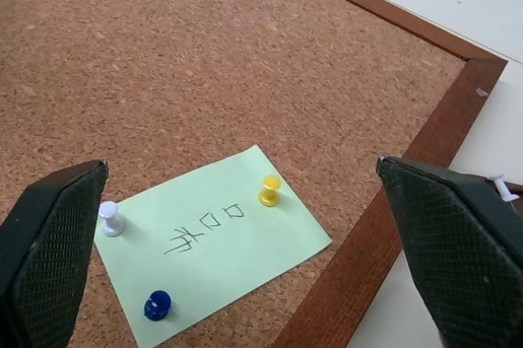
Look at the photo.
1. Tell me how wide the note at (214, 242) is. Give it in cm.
5.0 cm
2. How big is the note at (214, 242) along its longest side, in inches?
3.0 in
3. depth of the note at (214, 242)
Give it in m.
0.141 m
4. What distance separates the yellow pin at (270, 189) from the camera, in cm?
14.6 cm
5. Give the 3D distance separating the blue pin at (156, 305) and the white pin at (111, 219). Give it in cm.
3.4 cm
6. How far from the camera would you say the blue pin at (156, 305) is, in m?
0.120 m
